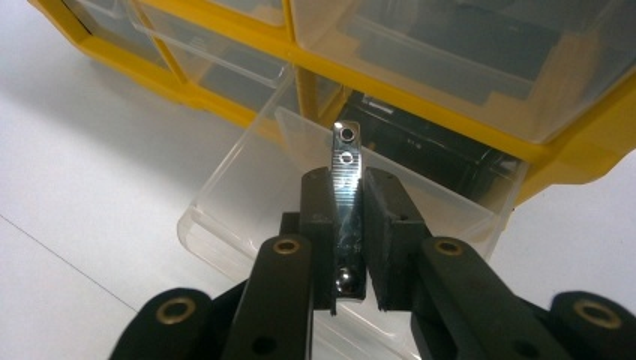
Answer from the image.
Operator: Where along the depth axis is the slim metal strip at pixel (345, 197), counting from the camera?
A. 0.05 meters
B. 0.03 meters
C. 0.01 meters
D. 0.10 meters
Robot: D
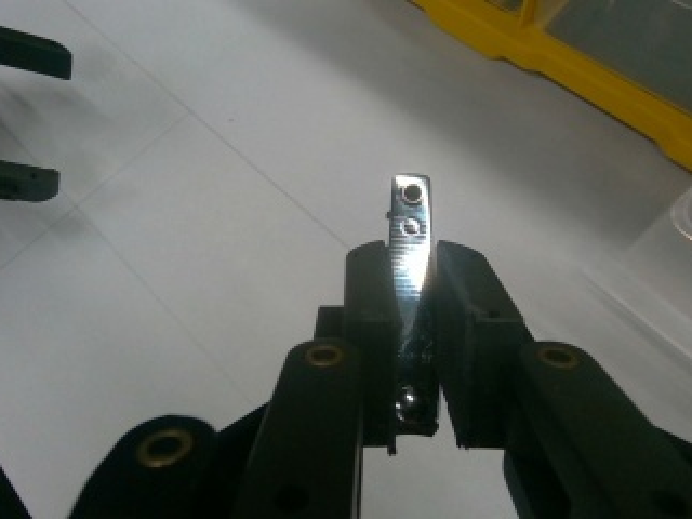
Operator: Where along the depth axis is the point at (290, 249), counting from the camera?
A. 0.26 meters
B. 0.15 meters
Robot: A
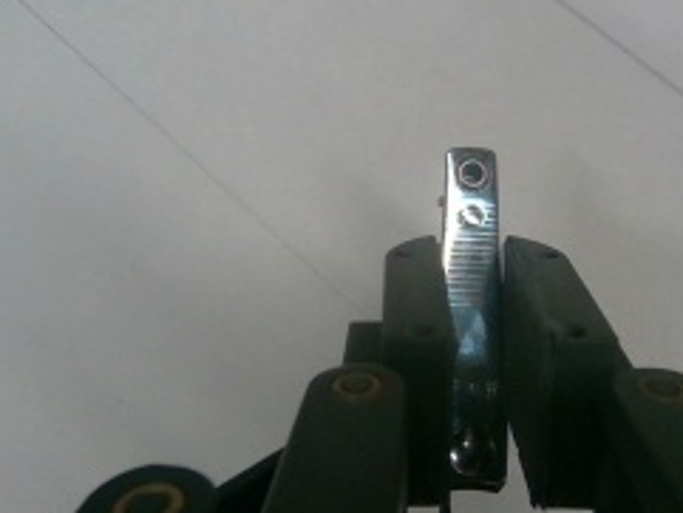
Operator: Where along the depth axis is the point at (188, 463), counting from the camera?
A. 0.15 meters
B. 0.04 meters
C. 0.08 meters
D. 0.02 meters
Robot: A
